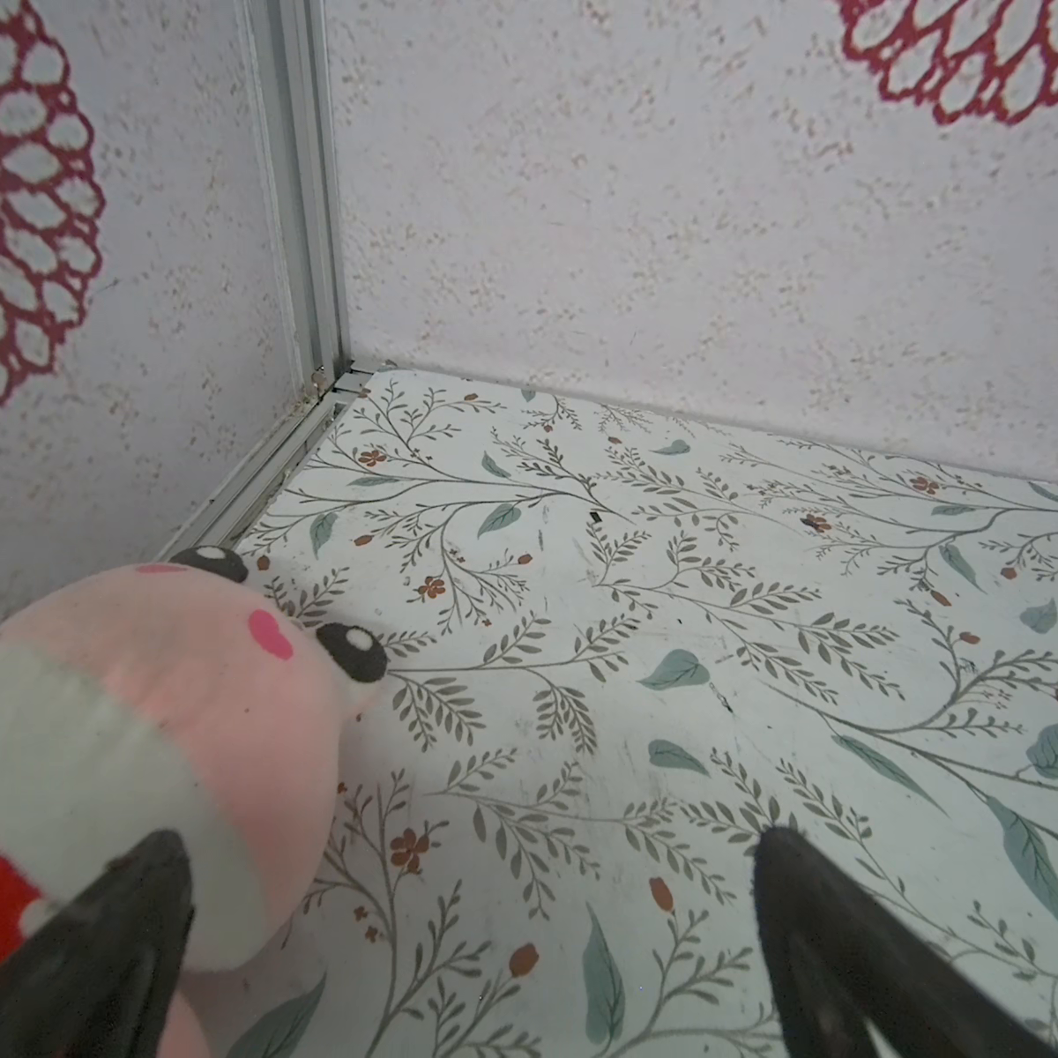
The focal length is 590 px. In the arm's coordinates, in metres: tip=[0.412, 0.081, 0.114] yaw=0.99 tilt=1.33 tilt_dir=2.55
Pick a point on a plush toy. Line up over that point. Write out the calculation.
Plush toy: at (150, 703)
Where the gripper would land: (466, 1040)
Gap right in the image ≈ -0.077 m
Gap up in the image ≈ 0.046 m
Image right, in the arm's axes = (cos(yaw), sin(yaw)) = (cos(0.99), sin(0.99)) = (0.549, 0.836)
Image up, in the arm's axes = (-sin(yaw), cos(yaw)) = (-0.836, 0.549)
Move = gap right × image right + gap up × image up = -0.077 × (0.549, 0.836) + 0.046 × (-0.836, 0.549) = (-0.081, -0.039) m
New position = tip + move = (0.412, 0.081) + (-0.081, -0.039) = (0.331, 0.042) m
Distance to move = √((-0.081)² + (-0.039)²) = 0.090 m
Already lined up (within 0.02 m)? 0.090 ≥ 0.02, so no
